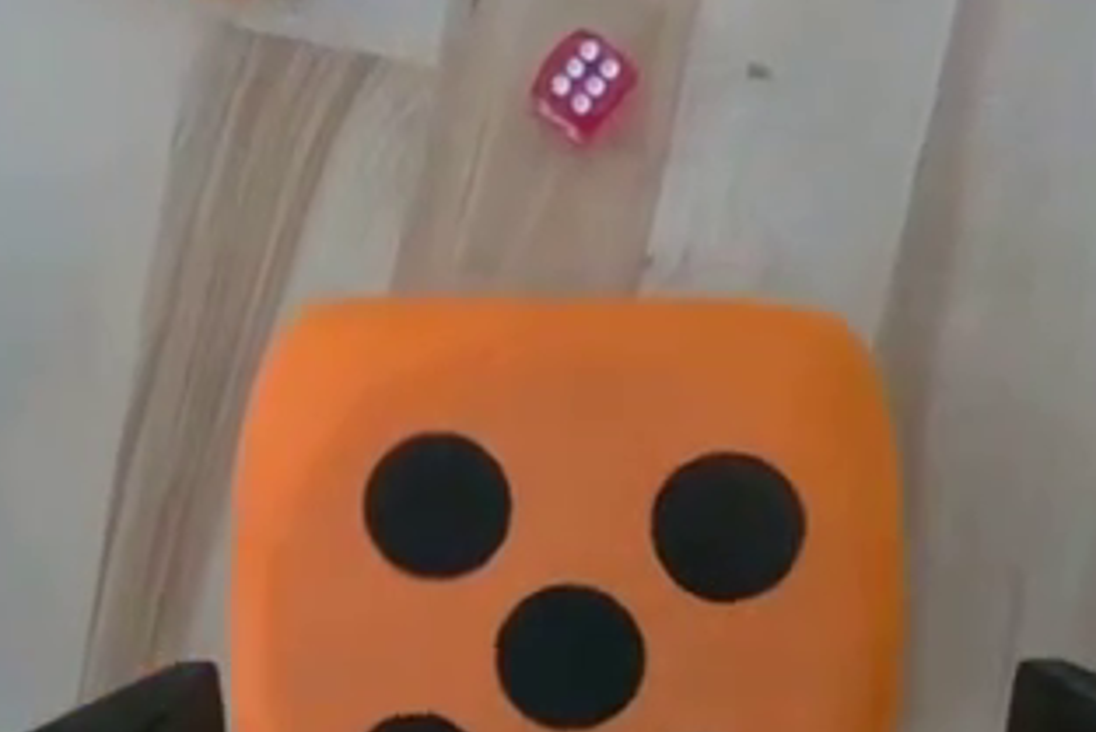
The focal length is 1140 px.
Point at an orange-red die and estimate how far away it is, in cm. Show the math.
Position in the image: (572, 604)
Opposite edges: (232, 626), (901, 626)
Size in pixels = 901 - 232 = 669 px
Real size ≈ 7.7 cm
Depth = focal length * real size / size in pixels = 1140 * 7.7 / 669 = 13.1 cm
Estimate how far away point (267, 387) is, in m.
0.132
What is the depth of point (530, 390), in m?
0.125
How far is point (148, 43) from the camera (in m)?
0.201
